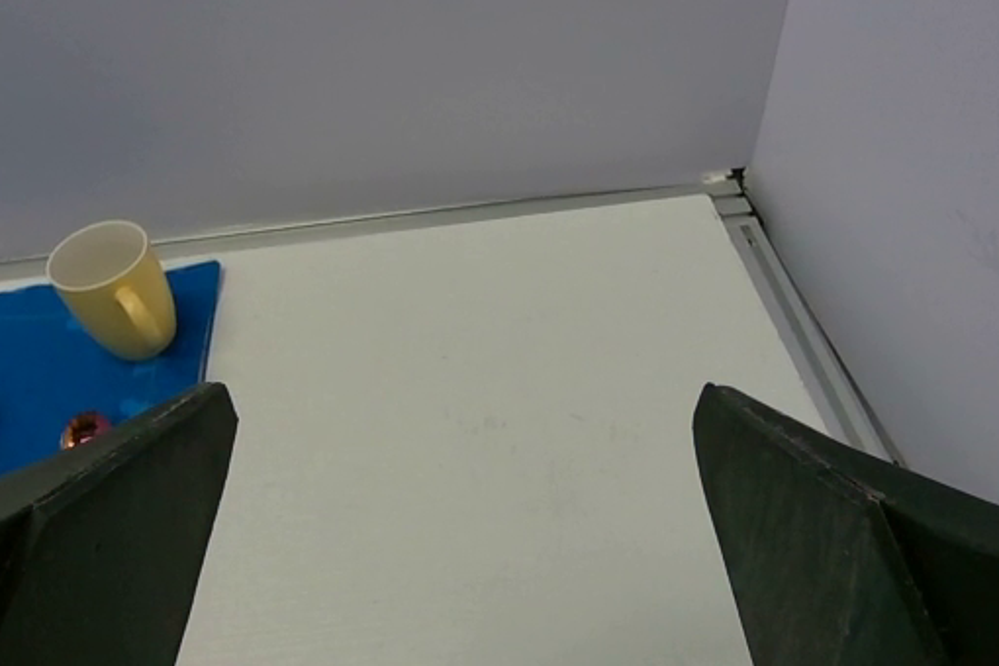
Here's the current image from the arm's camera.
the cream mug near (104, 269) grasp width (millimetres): 75
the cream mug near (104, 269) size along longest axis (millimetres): 117
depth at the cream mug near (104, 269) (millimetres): 631
